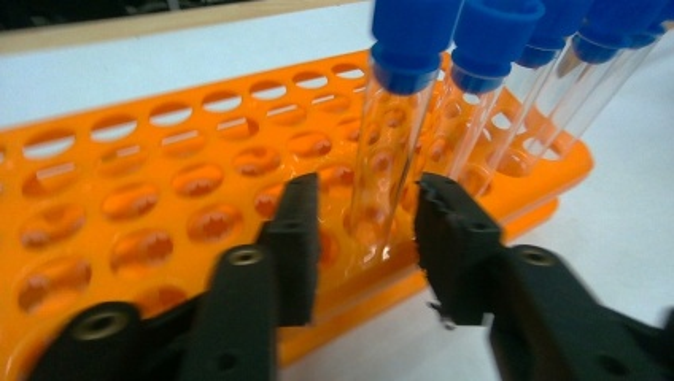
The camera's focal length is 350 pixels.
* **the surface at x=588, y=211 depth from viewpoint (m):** 0.190
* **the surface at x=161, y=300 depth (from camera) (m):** 0.095
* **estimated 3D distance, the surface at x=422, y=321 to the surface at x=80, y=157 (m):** 0.149
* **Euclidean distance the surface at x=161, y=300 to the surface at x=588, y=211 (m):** 0.211
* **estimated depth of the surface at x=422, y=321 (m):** 0.143
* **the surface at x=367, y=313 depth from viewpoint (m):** 0.129
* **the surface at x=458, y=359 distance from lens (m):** 0.134
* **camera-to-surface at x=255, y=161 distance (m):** 0.134
